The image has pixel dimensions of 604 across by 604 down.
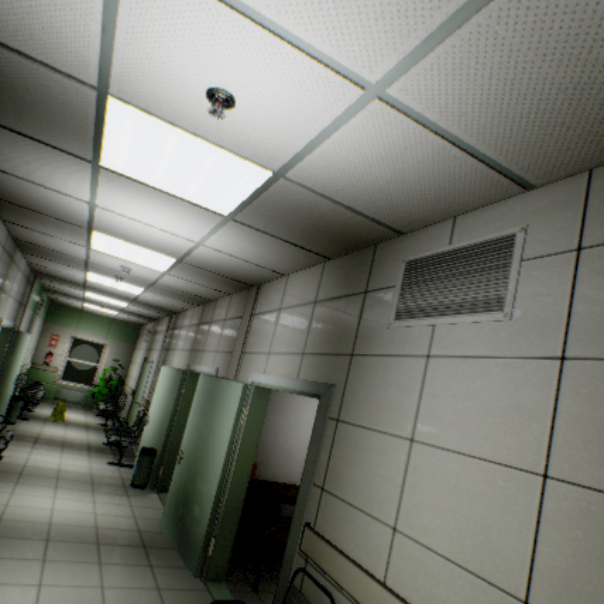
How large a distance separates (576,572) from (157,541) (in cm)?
495

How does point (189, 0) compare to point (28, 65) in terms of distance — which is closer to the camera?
point (189, 0)

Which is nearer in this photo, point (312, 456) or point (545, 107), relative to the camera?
point (545, 107)

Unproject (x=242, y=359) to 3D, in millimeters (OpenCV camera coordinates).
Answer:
(-733, 719, 5486)

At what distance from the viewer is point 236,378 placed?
545 cm

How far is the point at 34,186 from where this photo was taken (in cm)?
409

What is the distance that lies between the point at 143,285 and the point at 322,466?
5.63 m

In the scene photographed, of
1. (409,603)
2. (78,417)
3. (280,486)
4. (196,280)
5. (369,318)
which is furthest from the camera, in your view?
(78,417)

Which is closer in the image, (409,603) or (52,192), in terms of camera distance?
(409,603)

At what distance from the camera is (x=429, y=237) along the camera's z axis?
2.94 meters

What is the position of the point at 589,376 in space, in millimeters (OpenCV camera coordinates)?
(1125, 296, 1745)

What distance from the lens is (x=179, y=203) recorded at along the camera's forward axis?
3.64 metres

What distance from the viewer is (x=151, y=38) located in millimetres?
1922

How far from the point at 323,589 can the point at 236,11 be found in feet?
9.57

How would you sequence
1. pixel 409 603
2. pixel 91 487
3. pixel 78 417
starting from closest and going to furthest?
pixel 409 603 < pixel 91 487 < pixel 78 417

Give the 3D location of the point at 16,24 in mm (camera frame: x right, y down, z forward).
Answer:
(-1228, -1181, 2044)

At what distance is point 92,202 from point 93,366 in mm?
13308

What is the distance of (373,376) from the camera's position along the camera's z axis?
2998 mm

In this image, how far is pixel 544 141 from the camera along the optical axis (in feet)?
6.35

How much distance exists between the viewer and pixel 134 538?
202 inches

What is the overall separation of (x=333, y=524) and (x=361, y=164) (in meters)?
2.23

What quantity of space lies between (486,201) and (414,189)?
39 cm

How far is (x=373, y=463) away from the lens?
107 inches
